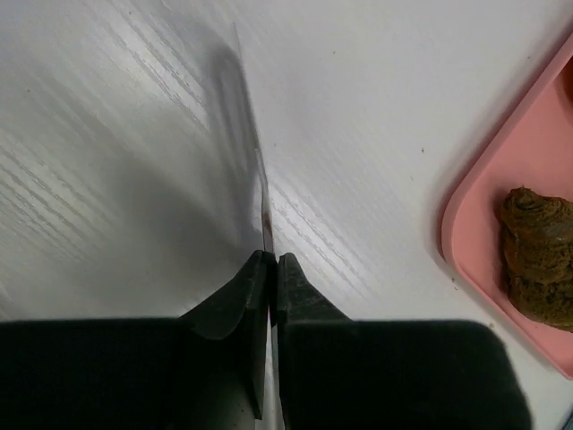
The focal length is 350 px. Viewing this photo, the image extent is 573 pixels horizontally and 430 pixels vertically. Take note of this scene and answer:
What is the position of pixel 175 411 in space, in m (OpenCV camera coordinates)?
(-0.011, 0.019, 0.034)

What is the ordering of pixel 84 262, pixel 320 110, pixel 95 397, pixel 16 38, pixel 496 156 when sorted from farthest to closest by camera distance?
1. pixel 496 156
2. pixel 320 110
3. pixel 84 262
4. pixel 16 38
5. pixel 95 397

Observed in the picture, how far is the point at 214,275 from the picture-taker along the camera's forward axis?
14.6cm

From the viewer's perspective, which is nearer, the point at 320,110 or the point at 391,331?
the point at 391,331

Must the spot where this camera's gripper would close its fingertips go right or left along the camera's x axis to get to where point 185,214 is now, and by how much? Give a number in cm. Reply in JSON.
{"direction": "left", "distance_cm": 3.4}

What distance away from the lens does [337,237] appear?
164mm

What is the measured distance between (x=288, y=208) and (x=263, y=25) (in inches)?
2.82

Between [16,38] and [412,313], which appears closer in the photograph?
[16,38]

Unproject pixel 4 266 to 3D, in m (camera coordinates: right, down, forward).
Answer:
(-0.096, 0.016, 0.117)

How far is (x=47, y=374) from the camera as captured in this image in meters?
0.030

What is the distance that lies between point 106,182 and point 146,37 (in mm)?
51

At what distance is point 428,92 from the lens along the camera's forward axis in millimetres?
165

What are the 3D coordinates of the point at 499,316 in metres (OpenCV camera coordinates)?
(0.136, 0.063, 0.225)

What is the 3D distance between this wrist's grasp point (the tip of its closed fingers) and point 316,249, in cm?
2.2

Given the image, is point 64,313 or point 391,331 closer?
point 391,331

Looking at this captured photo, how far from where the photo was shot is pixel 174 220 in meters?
0.135

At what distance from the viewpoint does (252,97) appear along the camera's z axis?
0.444ft

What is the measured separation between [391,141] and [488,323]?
145 mm

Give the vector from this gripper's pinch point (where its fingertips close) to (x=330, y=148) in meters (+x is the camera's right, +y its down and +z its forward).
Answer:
(0.024, -0.047, 0.003)

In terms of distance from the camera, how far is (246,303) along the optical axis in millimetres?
88

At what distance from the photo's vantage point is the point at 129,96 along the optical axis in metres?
0.120

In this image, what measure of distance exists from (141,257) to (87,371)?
0.359ft

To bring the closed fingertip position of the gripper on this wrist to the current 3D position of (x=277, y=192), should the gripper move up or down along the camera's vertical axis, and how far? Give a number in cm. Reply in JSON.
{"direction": "up", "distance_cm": 2.8}

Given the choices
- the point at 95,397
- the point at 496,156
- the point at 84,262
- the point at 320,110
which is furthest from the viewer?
the point at 496,156

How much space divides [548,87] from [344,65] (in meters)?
0.125

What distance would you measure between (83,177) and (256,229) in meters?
0.066

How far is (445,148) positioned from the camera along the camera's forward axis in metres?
0.176
